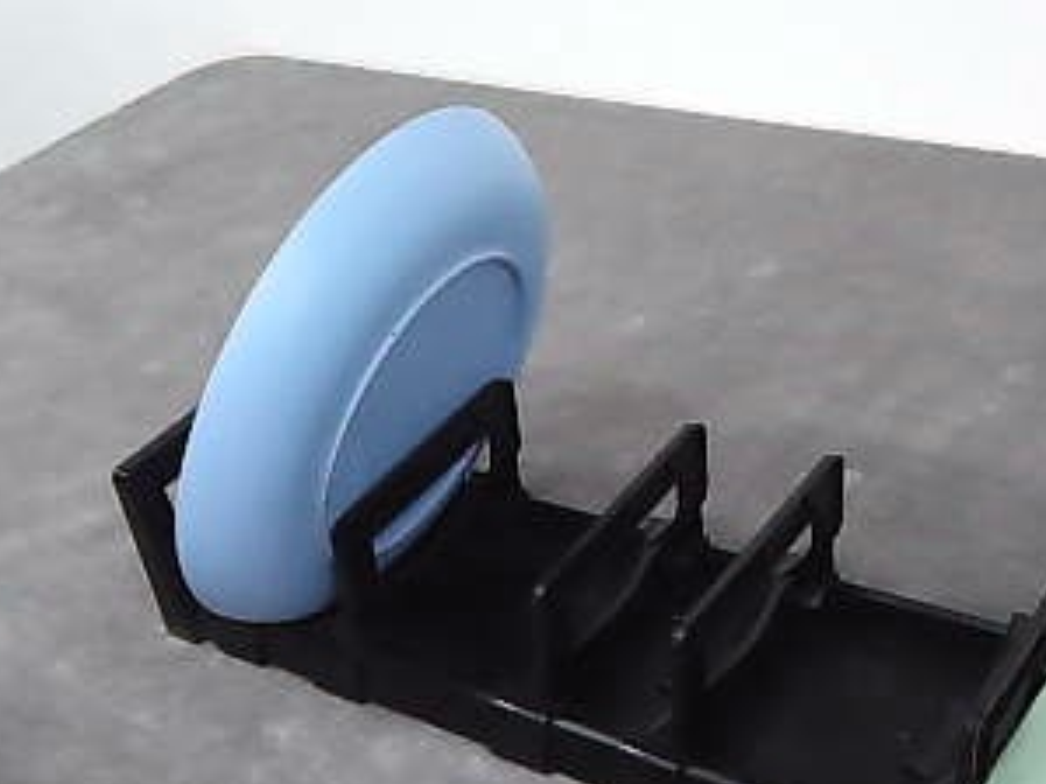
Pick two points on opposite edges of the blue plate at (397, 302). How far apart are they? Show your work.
Real span ≈ 18.1 cm
Edge pixels: (182, 572), (523, 155)
Apparent span = √((523 - 182)² + (572 - 155)²) = 539 px
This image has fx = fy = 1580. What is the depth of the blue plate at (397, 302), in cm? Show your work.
Distance from the camera = focal length × real span / apparent span = 1580 × 18.1 / 539 = 53.1 cm
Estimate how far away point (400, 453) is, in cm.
54.7
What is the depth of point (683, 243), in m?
0.814
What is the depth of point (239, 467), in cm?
48.8
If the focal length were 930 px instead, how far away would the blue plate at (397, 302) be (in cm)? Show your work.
Distance from the camera = focal length × real span / apparent span = 930 × 18.1 / 539 = 31.2 cm
